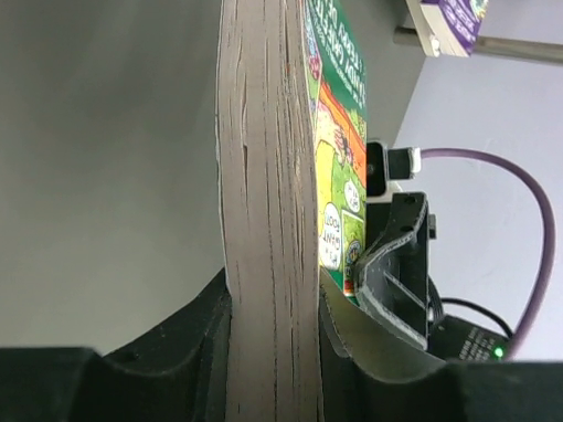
The spot at pixel <330, 153> — depth? No need to be exact. Answer: 0.18 meters
The spot at pixel <140, 168> — depth? No need to be exact. Answer: 0.35 meters
The spot at pixel <503, 250> — depth? No need to be exact. Answer: 0.76 meters
The spot at pixel <471, 28> — depth? No need to be exact. Answer: 0.54 meters
